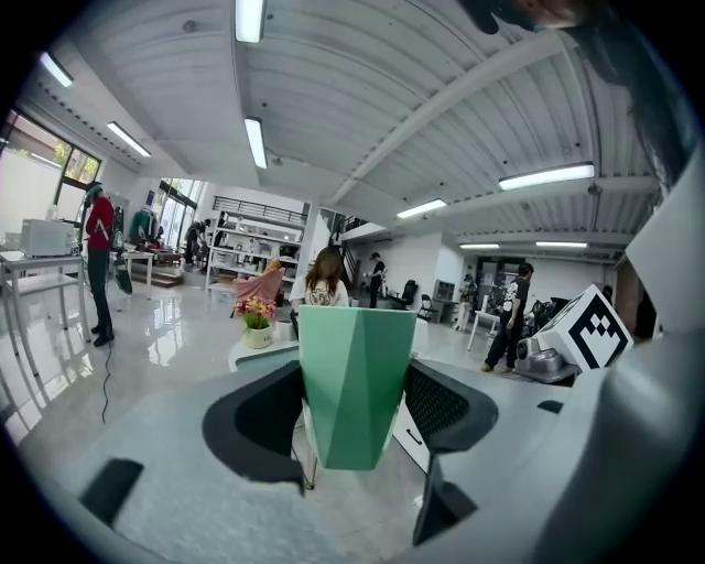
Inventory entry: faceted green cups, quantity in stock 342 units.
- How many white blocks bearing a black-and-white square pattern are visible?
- There is one such block visible.
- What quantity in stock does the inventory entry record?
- The inventory entry records 342 units in stock.
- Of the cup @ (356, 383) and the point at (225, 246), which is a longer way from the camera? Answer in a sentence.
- That would be the point at (225, 246).
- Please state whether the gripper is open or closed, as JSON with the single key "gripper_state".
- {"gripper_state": "closed"}
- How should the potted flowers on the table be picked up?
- By the pot, avoiding the blooms
